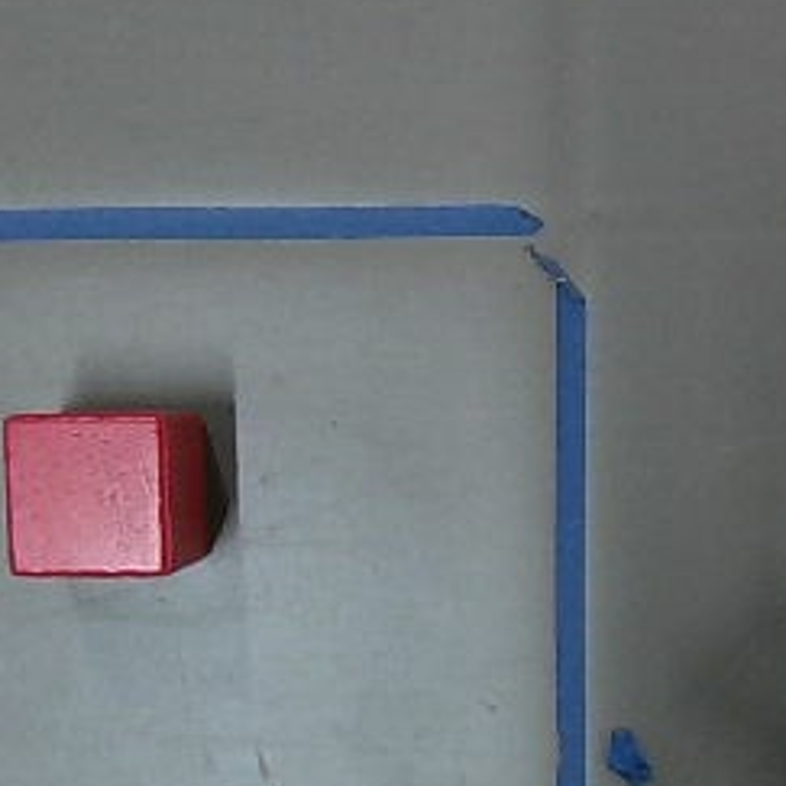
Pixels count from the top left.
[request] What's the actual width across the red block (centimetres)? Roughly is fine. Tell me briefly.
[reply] The red block has a width of 5 centimetres.
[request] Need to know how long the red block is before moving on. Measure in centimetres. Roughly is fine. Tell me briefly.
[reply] Judging from the image, the red block is about 7 centimetres long.
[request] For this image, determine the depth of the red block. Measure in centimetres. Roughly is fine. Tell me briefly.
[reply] The distance from the camera to the red block is 44 centimetres.
